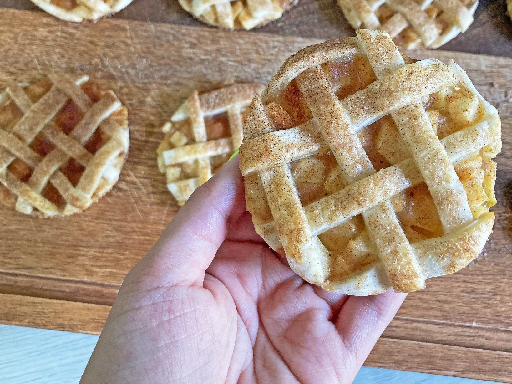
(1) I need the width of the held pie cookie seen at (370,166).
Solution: About 8.0 cm.
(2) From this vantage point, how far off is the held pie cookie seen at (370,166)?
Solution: About 17.6 cm.
